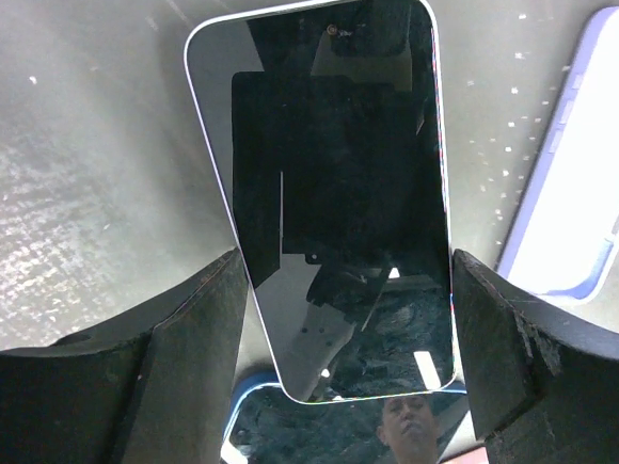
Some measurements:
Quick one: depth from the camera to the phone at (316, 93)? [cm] 11.8 cm.
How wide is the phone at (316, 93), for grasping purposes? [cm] 6.9 cm.
